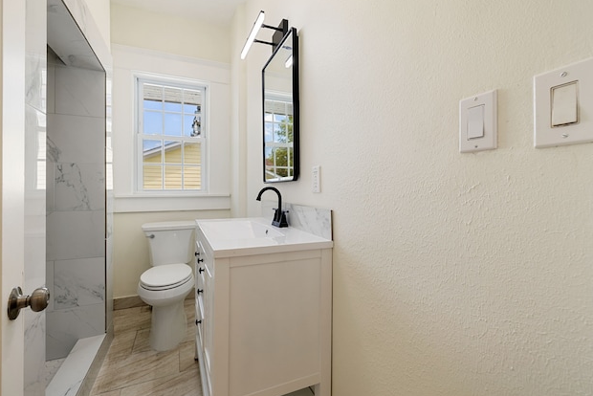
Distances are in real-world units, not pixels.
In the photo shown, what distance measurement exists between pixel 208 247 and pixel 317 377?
0.73m

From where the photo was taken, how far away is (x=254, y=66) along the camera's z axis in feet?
7.47

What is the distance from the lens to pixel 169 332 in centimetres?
188

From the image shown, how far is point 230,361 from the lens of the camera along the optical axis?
1.01 m

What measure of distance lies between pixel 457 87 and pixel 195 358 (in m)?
2.02

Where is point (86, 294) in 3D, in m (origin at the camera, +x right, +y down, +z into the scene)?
(-1.40, 0.64, 1.77)

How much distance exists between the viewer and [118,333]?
206 centimetres

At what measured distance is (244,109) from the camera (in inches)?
100

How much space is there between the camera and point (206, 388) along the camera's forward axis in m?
1.26

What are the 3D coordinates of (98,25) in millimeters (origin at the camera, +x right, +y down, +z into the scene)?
(-1329, -1156, 1770)

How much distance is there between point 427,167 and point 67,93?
7.15 ft

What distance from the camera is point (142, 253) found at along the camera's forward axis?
2.50m

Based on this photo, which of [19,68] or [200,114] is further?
[200,114]

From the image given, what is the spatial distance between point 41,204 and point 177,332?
1395 millimetres

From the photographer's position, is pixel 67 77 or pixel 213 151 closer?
pixel 67 77

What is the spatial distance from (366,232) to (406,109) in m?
0.44

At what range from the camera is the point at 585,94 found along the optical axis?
450 millimetres

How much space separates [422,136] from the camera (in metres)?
0.75

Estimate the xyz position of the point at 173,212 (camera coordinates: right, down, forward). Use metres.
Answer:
(-1.21, 0.15, 2.62)

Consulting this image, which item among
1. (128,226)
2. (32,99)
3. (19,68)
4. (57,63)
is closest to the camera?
(19,68)

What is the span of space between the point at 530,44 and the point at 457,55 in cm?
15

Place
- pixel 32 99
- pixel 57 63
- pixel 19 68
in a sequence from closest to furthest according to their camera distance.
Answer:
pixel 19 68, pixel 32 99, pixel 57 63
